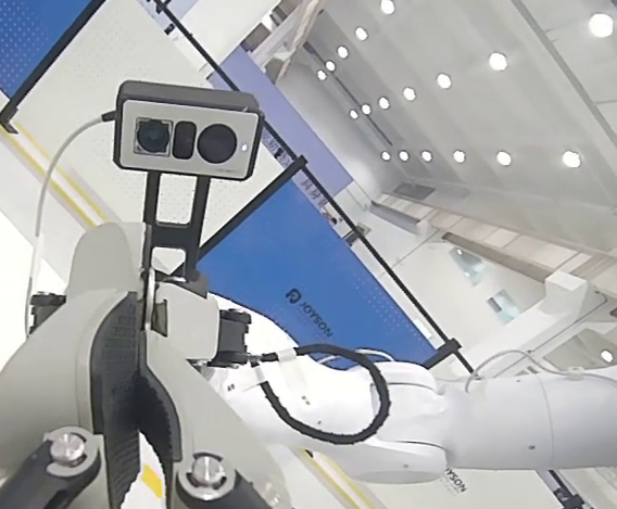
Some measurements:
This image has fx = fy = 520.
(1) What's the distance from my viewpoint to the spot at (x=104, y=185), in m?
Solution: roughly 2.992 metres
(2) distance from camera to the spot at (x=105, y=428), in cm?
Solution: roughly 9.5 centimetres
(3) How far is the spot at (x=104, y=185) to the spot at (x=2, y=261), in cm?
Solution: roughly 258.3 centimetres
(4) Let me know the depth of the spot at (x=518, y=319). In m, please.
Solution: roughly 6.340 metres
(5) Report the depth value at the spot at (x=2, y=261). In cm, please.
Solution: roughly 57.8 centimetres
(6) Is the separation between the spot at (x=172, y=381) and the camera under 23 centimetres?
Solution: yes
